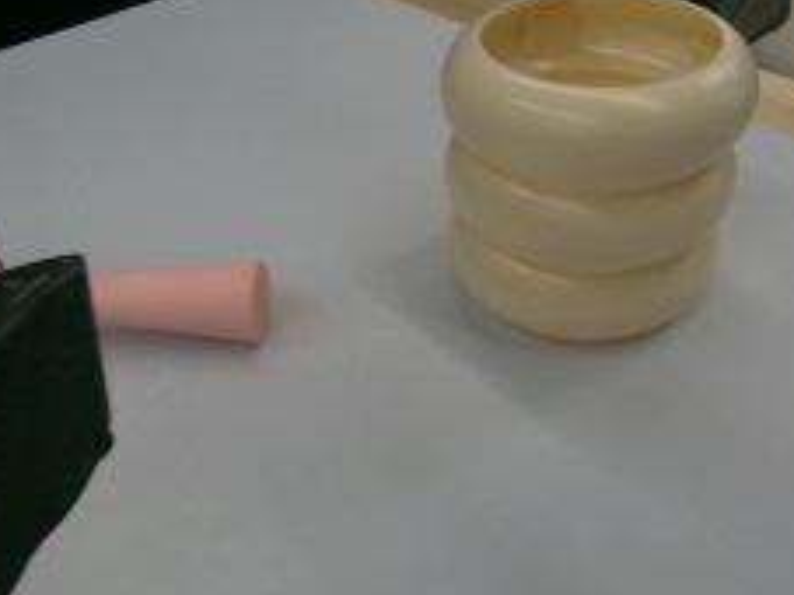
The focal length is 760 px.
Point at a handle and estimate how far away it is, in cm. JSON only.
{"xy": [204, 302], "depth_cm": 27.4}
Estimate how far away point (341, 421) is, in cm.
26.2
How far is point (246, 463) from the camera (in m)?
0.25
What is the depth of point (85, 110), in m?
0.45
